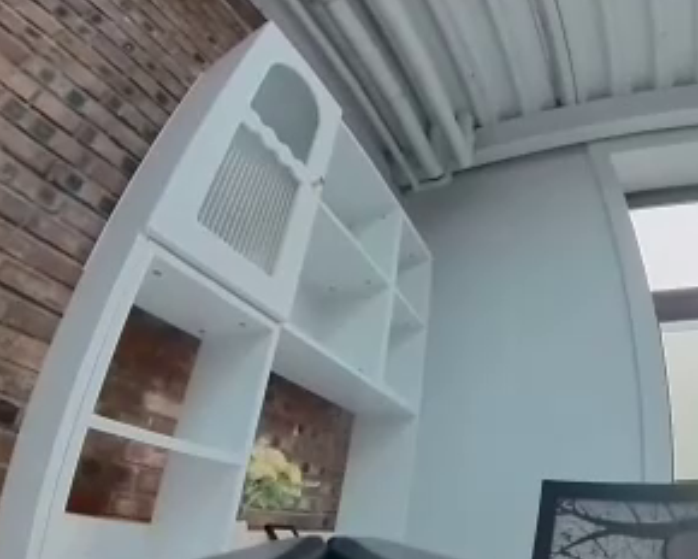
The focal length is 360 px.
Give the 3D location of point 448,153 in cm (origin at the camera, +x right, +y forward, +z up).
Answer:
(52.6, 191.5, 67.7)

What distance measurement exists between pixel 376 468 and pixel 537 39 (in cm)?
202.1

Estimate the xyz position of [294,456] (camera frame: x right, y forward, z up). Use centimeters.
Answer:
(-16.7, 103.3, -55.1)

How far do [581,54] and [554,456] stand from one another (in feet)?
6.022

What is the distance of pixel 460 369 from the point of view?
1406 millimetres

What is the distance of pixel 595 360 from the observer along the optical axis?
1.180 metres

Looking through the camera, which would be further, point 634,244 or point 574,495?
point 634,244

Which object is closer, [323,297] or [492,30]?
[323,297]

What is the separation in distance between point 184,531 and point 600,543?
0.599 metres

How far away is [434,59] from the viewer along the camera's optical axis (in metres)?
1.750

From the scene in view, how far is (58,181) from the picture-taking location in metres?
0.605

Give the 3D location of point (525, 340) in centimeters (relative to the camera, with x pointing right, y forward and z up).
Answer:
(69.6, 134.6, -22.1)

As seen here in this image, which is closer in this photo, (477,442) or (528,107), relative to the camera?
(477,442)

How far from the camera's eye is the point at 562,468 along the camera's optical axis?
3.367 ft

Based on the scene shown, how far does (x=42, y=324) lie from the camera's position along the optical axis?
20.92 inches

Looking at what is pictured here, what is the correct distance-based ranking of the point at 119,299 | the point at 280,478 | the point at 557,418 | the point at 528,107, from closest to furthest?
the point at 119,299
the point at 280,478
the point at 557,418
the point at 528,107

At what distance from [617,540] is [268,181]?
708mm

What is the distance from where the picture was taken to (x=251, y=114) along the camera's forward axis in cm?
65.9

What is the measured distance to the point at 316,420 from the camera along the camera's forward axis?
3.777 ft

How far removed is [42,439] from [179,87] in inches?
36.47

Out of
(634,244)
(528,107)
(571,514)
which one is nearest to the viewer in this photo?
(571,514)

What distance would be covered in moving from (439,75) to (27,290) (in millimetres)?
1975

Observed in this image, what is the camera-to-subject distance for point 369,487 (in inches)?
40.93
